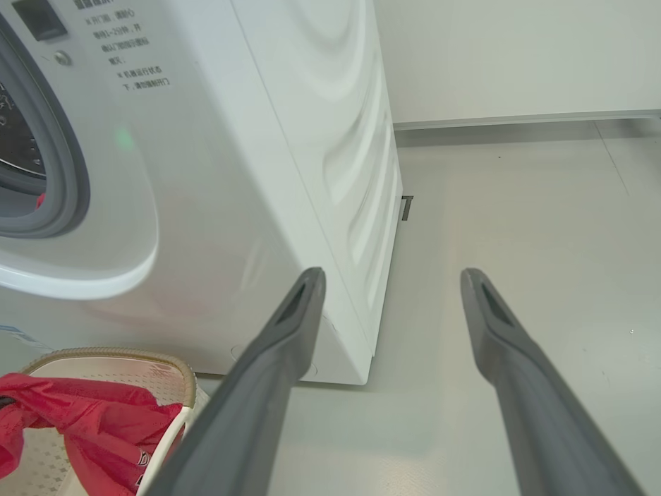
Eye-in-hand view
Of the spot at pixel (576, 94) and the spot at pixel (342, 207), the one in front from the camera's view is the spot at pixel (342, 207).
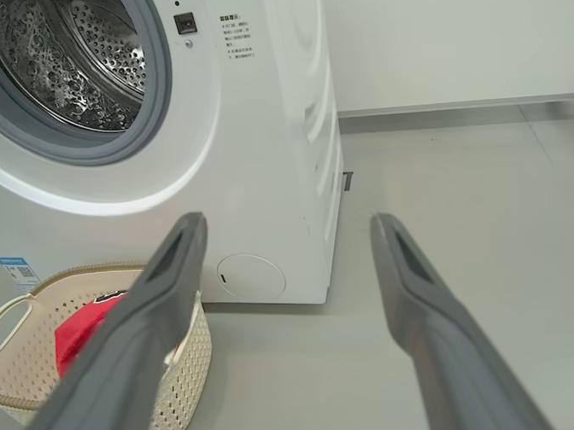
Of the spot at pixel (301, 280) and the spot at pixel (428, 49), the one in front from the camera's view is the spot at pixel (301, 280).
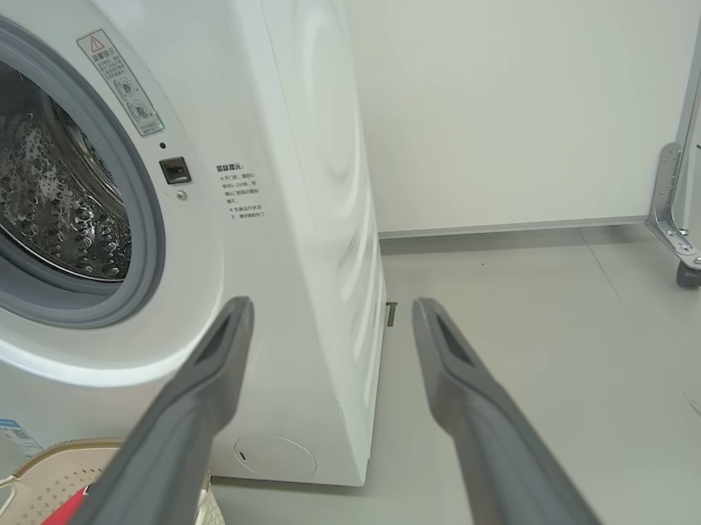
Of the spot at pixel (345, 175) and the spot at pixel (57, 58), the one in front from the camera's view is the spot at pixel (57, 58).
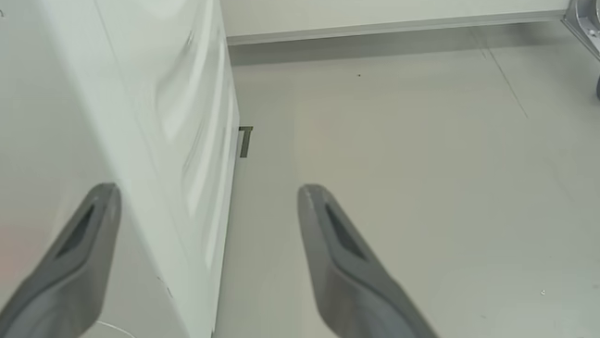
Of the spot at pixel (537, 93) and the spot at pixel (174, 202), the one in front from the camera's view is the spot at pixel (174, 202).
